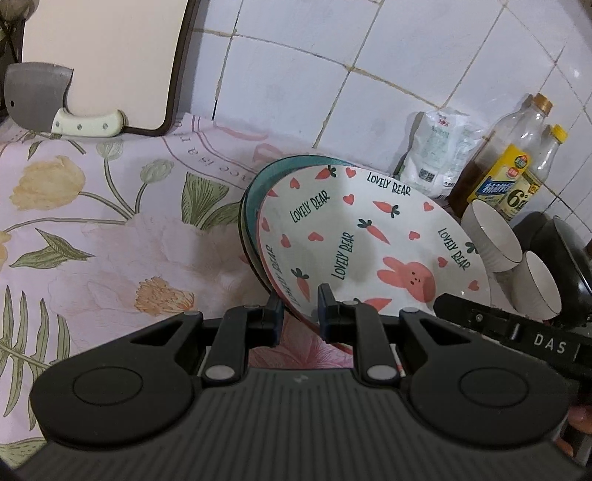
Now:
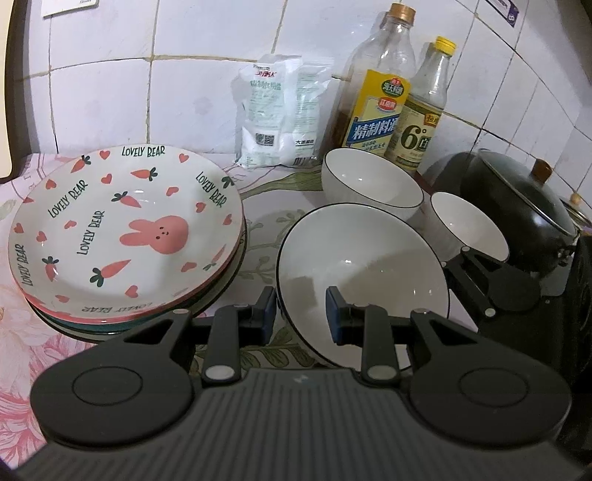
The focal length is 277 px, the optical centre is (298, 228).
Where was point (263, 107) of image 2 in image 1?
[435, 150]
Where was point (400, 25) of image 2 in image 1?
[539, 113]
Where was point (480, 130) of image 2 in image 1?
[556, 197]
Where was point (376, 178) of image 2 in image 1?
[491, 227]
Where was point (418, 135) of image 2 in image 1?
[521, 198]
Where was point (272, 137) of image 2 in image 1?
[433, 175]
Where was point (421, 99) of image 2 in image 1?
[532, 172]
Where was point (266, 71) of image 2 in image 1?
[443, 120]
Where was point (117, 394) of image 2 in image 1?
on the gripper
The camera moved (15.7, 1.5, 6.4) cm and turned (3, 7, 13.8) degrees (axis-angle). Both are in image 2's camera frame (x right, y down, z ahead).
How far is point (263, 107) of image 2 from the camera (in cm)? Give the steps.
Match in image 1: (435, 150)
Lens distortion: too large to triangulate
Depth by eye ~ 29.8 cm
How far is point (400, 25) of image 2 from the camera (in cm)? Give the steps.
Match in image 1: (539, 113)
Lens distortion: too large to triangulate
Depth by eye ~ 26.1 cm
